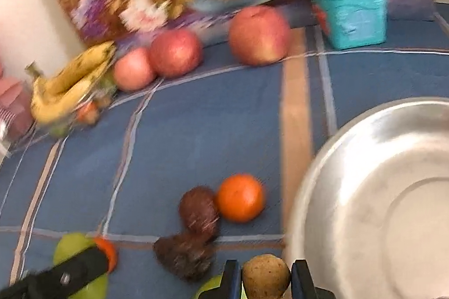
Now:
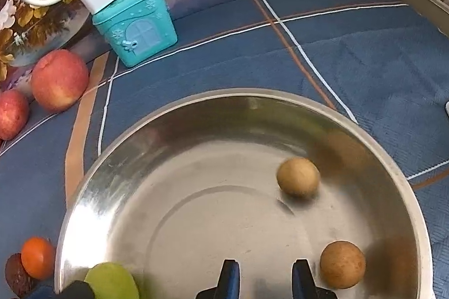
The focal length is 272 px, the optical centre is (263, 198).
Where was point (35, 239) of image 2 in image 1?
[246, 178]
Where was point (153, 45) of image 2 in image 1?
[366, 37]
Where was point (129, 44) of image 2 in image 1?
[349, 28]
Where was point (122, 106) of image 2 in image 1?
[349, 81]
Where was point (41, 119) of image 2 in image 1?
[222, 67]
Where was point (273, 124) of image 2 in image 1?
out of view
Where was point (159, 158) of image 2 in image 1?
[400, 138]
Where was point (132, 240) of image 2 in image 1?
[371, 203]
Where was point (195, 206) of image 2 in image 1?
[431, 188]
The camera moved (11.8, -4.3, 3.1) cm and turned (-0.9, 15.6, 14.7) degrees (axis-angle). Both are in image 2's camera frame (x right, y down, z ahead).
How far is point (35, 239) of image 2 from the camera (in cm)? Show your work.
Same point in image 1: (246, 178)
Lens distortion: too large to triangulate
Depth by eye ~ 16.3 cm
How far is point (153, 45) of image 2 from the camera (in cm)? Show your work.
Same point in image 1: (366, 37)
Lens distortion: too large to triangulate
Depth by eye ~ 24.8 cm
